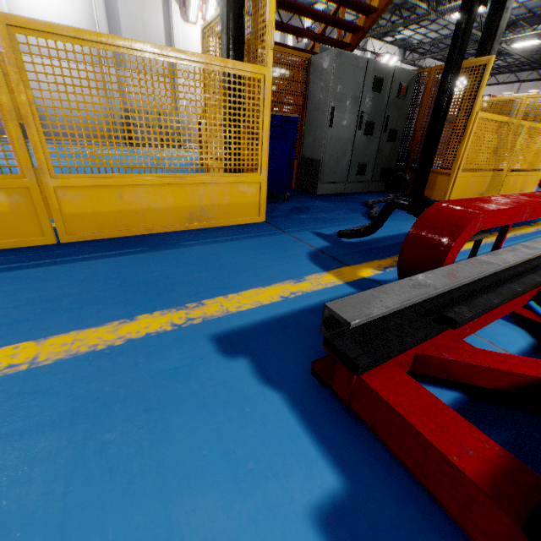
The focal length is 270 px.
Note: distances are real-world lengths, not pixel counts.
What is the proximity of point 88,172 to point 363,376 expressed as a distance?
712cm

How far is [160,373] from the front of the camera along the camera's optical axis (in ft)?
3.66

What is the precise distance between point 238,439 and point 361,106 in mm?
5472

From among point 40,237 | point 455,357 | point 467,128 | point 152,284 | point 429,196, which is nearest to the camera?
point 455,357

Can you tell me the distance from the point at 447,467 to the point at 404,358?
0.41 m

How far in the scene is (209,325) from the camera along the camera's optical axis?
1409mm

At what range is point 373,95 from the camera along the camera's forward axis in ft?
15.8

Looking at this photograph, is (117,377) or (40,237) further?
(40,237)

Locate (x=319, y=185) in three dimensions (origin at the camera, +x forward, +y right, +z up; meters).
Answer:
(5.05, 0.92, 1.59)

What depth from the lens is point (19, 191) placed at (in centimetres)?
205

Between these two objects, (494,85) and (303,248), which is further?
(494,85)

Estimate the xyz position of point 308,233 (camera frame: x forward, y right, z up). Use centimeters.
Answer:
(291, 40, 40)

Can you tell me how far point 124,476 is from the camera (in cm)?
78

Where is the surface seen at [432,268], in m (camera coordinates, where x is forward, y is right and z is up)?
(1.50, 0.90, 0.01)

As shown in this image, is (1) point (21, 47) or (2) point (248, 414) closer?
(2) point (248, 414)

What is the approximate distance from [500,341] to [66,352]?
6.95 ft

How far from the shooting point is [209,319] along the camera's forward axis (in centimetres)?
145

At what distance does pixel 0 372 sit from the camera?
3.52ft

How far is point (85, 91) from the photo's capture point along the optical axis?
15.3 meters

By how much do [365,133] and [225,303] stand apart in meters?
4.84

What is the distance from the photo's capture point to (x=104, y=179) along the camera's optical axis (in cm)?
227

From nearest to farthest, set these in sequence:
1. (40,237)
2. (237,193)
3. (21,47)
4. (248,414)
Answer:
1. (248,414)
2. (40,237)
3. (237,193)
4. (21,47)

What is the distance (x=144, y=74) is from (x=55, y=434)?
97.0 inches
